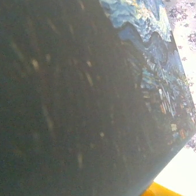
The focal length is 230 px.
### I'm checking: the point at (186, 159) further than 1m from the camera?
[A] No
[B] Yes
A

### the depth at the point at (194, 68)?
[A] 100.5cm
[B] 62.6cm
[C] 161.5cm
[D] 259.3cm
B

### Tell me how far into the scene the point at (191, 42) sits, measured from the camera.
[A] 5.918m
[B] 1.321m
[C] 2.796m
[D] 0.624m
D

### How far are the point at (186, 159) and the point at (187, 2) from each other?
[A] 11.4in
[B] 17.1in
B

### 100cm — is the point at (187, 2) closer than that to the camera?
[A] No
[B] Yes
B

